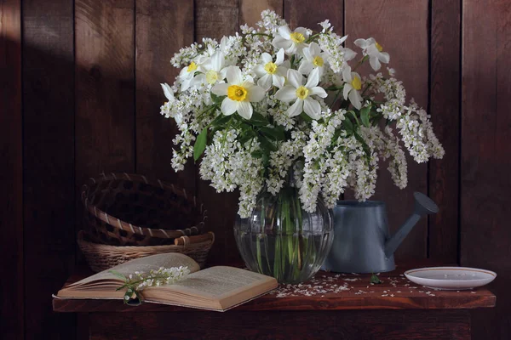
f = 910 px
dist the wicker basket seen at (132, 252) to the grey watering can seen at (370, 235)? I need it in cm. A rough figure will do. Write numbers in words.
forty-one centimetres
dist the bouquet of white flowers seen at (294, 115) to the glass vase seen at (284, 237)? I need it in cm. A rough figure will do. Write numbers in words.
twenty centimetres
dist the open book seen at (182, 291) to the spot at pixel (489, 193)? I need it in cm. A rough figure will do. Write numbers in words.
seventy-three centimetres
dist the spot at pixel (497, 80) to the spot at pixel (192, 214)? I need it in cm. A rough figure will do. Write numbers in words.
sixty-six centimetres
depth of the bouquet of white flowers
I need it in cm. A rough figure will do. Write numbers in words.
one hundred forty-two centimetres
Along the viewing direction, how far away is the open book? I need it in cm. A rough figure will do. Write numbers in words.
one hundred thirty-six centimetres
